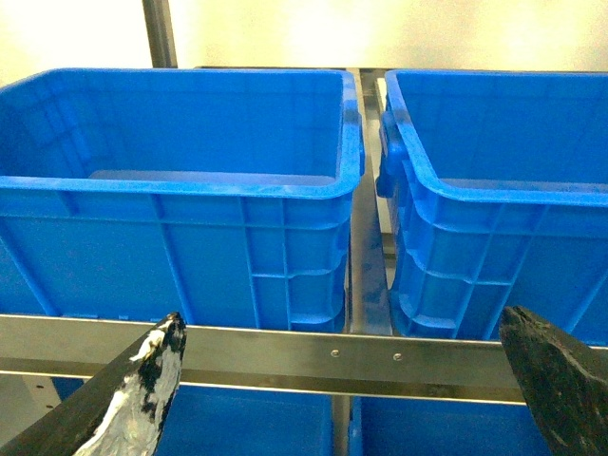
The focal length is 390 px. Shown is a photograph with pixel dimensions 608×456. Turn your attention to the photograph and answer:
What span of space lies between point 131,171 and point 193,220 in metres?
0.396

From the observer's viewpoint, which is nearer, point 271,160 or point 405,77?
point 405,77

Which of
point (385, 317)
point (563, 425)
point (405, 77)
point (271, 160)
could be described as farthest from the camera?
point (271, 160)

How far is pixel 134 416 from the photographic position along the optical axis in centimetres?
7.4

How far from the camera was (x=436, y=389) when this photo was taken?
37.5 cm

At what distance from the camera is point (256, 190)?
0.828 ft

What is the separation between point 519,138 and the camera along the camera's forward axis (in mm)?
528

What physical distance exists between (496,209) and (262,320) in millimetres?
208

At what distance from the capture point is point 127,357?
7.8 cm

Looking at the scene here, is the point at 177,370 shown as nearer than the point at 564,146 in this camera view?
Yes

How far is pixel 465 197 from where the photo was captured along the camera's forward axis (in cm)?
24.1

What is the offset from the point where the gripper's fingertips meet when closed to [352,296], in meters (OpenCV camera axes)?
(0.032, 0.035, 0.266)

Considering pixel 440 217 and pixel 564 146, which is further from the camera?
pixel 564 146

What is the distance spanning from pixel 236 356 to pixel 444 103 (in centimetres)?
40.8

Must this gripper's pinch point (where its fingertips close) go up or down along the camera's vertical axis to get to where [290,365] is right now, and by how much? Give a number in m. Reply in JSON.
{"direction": "down", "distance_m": 0.100}

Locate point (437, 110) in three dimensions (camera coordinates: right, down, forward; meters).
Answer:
(0.170, -0.170, 0.511)

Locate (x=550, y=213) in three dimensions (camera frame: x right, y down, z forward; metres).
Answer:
(0.157, -0.015, 0.248)

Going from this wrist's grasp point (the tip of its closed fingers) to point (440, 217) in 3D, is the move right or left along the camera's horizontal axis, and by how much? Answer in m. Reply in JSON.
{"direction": "right", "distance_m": 0.080}

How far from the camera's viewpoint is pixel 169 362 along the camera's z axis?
0.088m

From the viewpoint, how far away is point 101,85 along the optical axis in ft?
1.726

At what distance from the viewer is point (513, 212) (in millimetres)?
249

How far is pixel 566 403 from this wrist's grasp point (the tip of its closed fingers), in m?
0.051

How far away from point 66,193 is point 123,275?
83 millimetres

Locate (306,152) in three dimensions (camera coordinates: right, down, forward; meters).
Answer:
(-0.006, -0.124, 0.561)

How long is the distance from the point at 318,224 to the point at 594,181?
512mm

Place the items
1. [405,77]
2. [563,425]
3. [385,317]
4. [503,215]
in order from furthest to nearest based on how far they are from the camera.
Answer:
[405,77]
[385,317]
[503,215]
[563,425]

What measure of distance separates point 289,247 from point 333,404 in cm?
49.8
